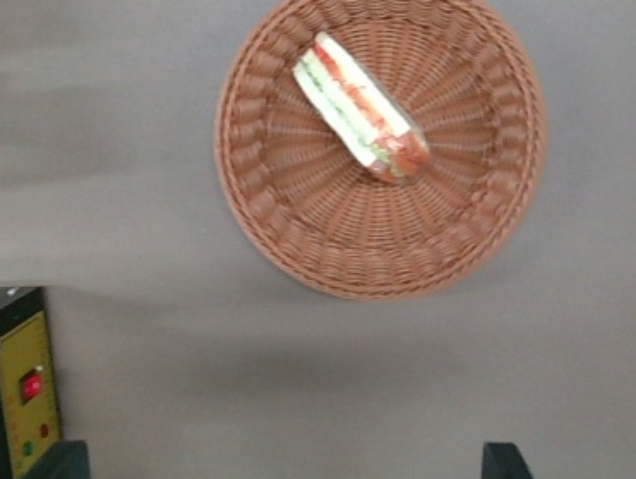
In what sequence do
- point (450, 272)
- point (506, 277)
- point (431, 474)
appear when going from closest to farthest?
point (450, 272)
point (506, 277)
point (431, 474)

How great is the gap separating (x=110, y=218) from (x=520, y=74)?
0.416 metres

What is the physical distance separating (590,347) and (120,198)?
502mm

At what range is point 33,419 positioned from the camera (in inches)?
25.59

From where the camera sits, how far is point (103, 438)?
2.366ft

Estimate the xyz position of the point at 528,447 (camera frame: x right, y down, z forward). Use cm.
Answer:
(22.6, 22.1, 70.0)

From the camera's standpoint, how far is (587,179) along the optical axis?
2.113ft

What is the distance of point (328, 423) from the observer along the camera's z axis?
2.316 feet

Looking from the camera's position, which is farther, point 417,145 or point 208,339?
point 208,339

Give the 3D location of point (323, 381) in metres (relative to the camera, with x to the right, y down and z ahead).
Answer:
(0.006, 0.149, 0.697)

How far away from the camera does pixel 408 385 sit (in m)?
0.693

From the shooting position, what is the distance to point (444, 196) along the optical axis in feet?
2.104

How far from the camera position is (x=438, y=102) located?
2.049 feet

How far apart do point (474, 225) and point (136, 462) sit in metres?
0.439

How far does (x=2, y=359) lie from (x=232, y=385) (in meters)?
0.222

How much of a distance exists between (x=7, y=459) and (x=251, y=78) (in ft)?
1.329

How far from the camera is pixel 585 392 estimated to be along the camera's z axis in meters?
0.686

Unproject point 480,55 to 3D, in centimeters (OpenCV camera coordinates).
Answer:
(14.8, -16.7, 59.8)

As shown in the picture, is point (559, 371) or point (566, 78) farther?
point (559, 371)

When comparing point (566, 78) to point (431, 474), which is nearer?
point (566, 78)

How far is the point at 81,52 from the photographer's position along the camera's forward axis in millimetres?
646

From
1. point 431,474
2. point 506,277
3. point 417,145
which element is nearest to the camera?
point 417,145

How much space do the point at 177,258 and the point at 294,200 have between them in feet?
0.445
